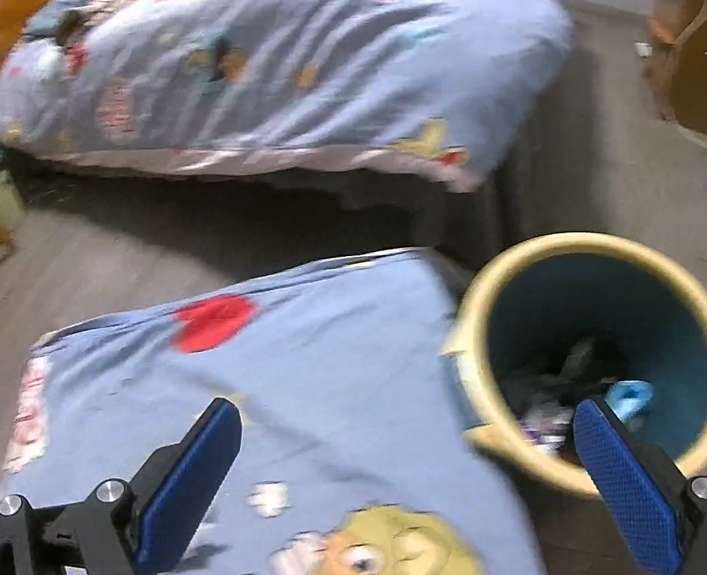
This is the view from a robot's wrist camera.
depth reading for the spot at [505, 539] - 24 cm
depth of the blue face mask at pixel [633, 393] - 37 cm
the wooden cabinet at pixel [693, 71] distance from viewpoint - 79 cm
